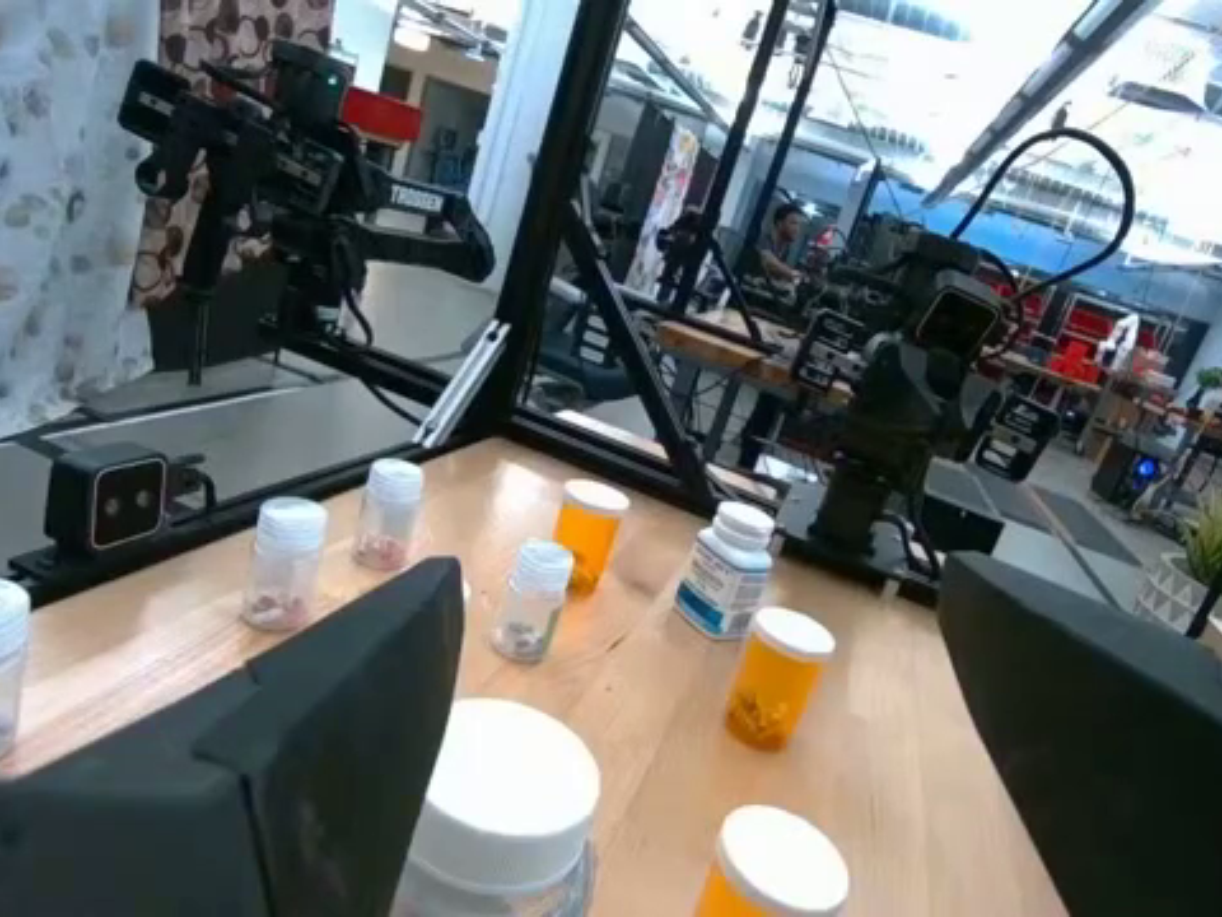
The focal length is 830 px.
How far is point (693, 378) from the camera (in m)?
2.29
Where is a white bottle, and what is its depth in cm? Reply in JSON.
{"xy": [721, 589], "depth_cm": 55.2}
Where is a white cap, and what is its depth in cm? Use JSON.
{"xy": [782, 864], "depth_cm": 27.4}
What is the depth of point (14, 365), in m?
2.21
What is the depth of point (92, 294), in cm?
240.0
